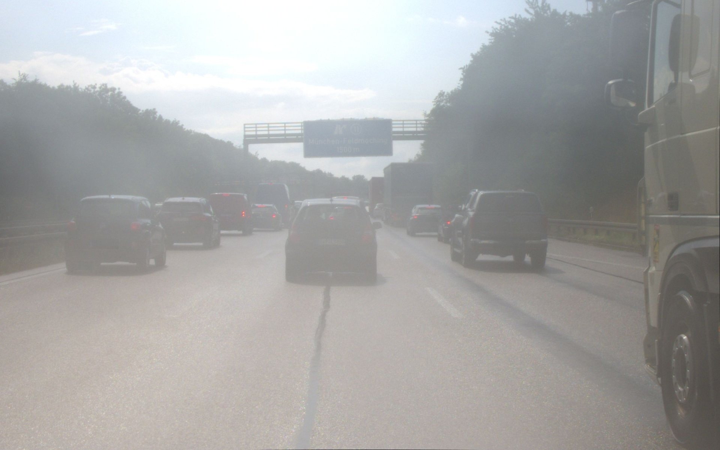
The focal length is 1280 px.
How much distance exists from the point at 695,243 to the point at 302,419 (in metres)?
2.98

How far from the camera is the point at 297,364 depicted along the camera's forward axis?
38.6 feet

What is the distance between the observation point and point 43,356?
41.0 feet

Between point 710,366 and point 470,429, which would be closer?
point 710,366

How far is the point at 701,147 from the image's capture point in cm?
769

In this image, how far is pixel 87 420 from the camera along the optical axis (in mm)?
8976

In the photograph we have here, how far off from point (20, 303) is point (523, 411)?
36.0 ft

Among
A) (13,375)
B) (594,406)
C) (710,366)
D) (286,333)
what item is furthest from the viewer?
(286,333)

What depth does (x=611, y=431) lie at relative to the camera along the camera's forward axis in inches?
335

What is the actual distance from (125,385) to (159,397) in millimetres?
831

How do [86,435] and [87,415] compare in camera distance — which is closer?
[86,435]

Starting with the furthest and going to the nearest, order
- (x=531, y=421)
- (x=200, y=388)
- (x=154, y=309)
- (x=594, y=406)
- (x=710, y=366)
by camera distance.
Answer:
(x=154, y=309) > (x=200, y=388) > (x=594, y=406) > (x=531, y=421) > (x=710, y=366)

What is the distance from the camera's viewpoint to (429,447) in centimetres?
807

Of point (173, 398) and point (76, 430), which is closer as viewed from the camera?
point (76, 430)

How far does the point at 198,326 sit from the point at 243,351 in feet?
8.22

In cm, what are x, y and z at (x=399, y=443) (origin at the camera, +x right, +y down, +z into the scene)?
(26, 139, 805)

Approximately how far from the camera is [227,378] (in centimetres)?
1086

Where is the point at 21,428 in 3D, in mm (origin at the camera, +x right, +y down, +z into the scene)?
(-2220, 1361, 8480)

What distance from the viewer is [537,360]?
12.1 m

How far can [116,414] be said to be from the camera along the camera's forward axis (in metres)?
9.04

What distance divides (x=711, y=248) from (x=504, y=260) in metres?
21.2

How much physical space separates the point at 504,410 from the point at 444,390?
3.64 feet

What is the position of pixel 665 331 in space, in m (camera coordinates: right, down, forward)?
(2.06, 0.74, 8.62)
